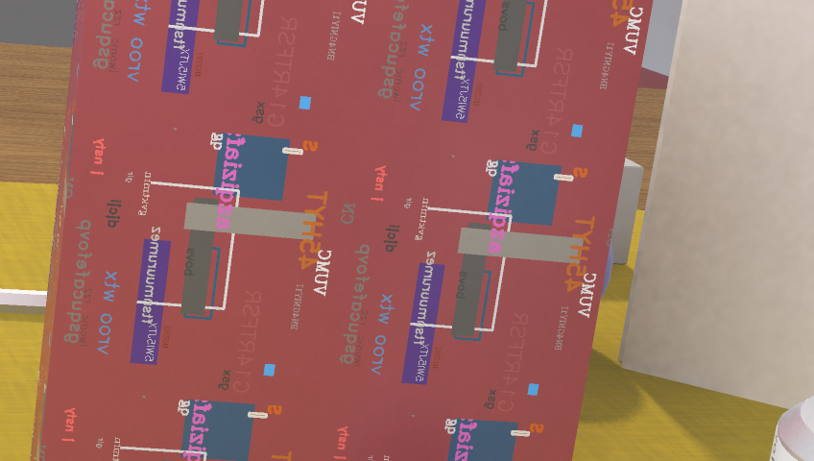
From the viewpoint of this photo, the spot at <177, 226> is 58.0 cm away.
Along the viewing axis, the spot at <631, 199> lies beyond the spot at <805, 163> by 18.7 cm.
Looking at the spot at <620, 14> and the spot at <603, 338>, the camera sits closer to the spot at <620, 14>.
